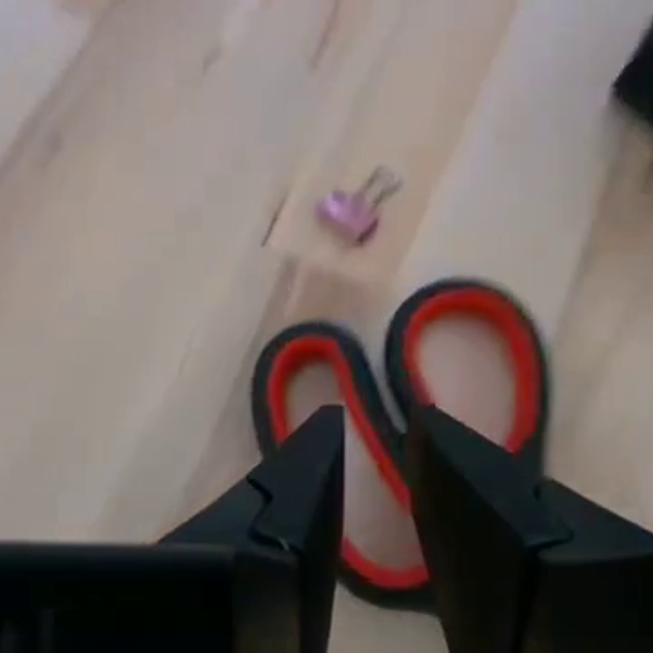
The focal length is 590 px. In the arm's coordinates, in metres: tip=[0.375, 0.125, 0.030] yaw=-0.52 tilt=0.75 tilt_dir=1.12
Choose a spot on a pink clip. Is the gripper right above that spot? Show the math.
Pink clip: pixel (349, 211)
Spot straight below the gripper: (376, 466)
Offset right in the picture ≈ -0.005 m
Offset up in the picture ≈ 0.072 m
Picture right, in the arm's axes = (cos(yaw), sin(yaw)) = (cos(-0.52), sin(-0.52)) = (0.868, -0.497)
Picture up, in the arm's axes = (-sin(yaw), cos(yaw)) = (0.497, 0.868)
Move = offset right * picture right + offset up * picture up = -0.005 * (0.868, -0.497) + 0.072 * (0.497, 0.868) = (0.031, 0.065) m
Target = tip + move = (0.375, 0.125) + (0.031, 0.065) = (0.406, 0.190) m
Length of the move = sqrt(0.031^2 + 0.065^2) = 0.072 m
Lined up (within 0.02 m)? 0.072 >= 0.02, so no
